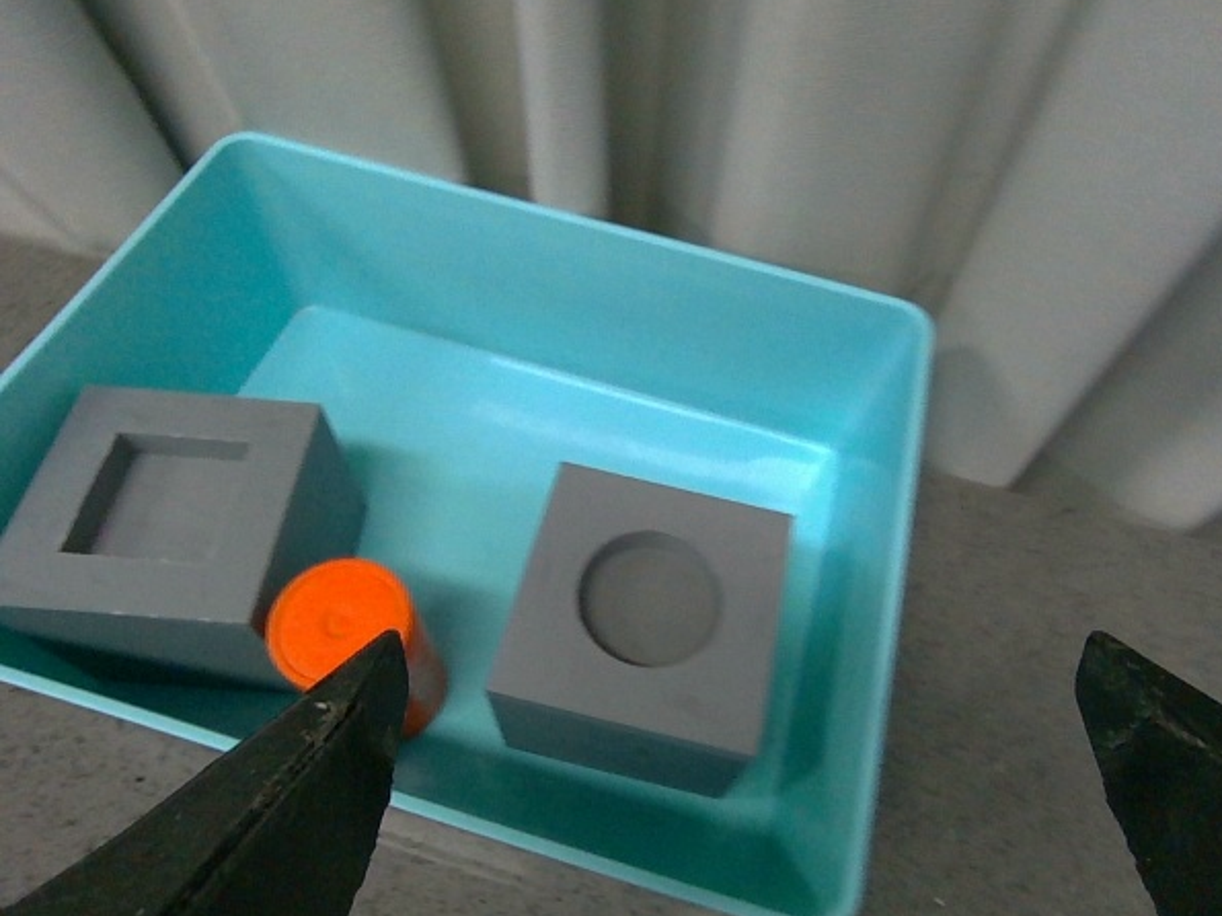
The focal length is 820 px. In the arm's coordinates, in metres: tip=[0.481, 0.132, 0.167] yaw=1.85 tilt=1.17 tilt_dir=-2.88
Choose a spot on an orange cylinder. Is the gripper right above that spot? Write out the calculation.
Orange cylinder: at (344, 602)
Where the gripper would land: (656, 882)
Gap right in the image ≈ -0.104 m
Gap up in the image ≈ 0.085 m
Image right, in the arm's axes = (cos(yaw), sin(yaw)) = (cos(1.85), sin(1.85)) = (-0.276, 0.961)
Image up, in the arm's axes = (-sin(yaw), cos(yaw)) = (-0.961, -0.276)
Move = gap right * image right + gap up * image up = -0.104 * (-0.276, 0.961) + 0.085 * (-0.961, -0.276) = (-0.053, -0.123) m
Target = tip + move = (0.481, 0.132) + (-0.053, -0.123) = (0.428, 0.009) m
Length of the move = sqrt((-0.053)^2 + (-0.123)^2) = 0.134 m
Lined up (within 0.02 m)? 0.134 >= 0.02, so no
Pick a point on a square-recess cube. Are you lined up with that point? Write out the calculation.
Square-recess cube: at (171, 510)
Where the gripper would land: (656, 882)
Gap right in the image ≈ -0.175 m
Gap up in the image ≈ 0.122 m
Image right, in the arm's axes = (cos(yaw), sin(yaw)) = (cos(1.85), sin(1.85)) = (-0.276, 0.961)
Image up, in the arm's axes = (-sin(yaw), cos(yaw)) = (-0.961, -0.276)
Move = gap right * image right + gap up * image up = -0.175 * (-0.276, 0.961) + 0.122 * (-0.961, -0.276) = (-0.069, -0.202) m
Target = tip + move = (0.481, 0.132) + (-0.069, -0.202) = (0.412, -0.070) m
Length of the move = sqrt((-0.069)^2 + (-0.202)^2) = 0.213 m
Lined up (within 0.02 m)? 0.213 >= 0.02, so no
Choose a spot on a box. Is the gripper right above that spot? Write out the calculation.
Box: at (481, 341)
Where the gripper would land: (656, 882)
Gap right in the image ≈ -0.089 m
Gap up in the image ≈ 0.264 m
Image right, in the arm's axes = (cos(yaw), sin(yaw)) = (cos(1.85), sin(1.85)) = (-0.276, 0.961)
Image up, in the arm's axes = (-sin(yaw), cos(yaw)) = (-0.961, -0.276)
Move = gap right * image right + gap up * image up = -0.089 * (-0.276, 0.961) + 0.264 * (-0.961, -0.276) = (-0.229, -0.158) m
Target = tip + move = (0.481, 0.132) + (-0.229, -0.158) = (0.252, -0.026) m
Length of the move = sqrt((-0.229)^2 + (-0.158)^2) = 0.278 m
Lined up (within 0.02 m)? 0.278 >= 0.02, so no
